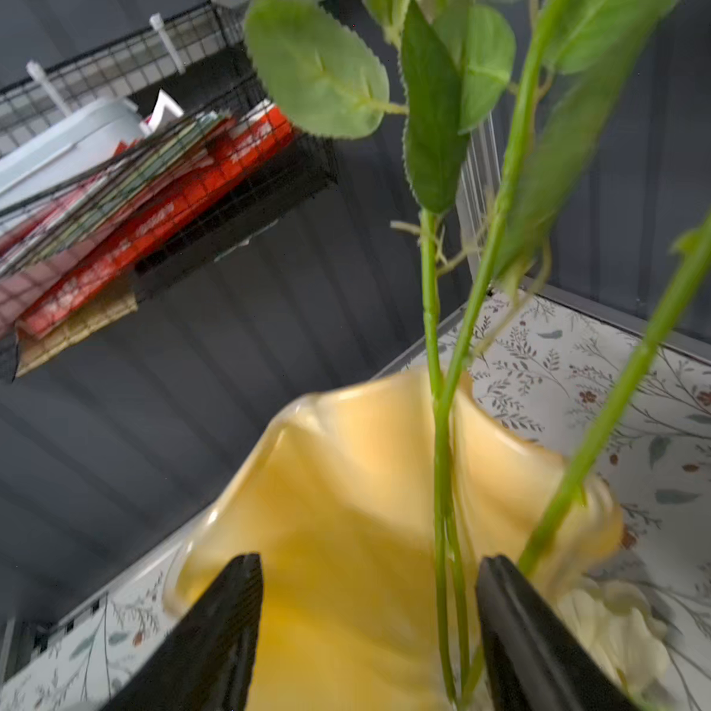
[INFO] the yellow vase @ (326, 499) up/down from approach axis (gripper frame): down 1.8 inches
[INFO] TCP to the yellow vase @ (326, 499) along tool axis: 2.6 inches
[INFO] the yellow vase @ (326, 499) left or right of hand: left
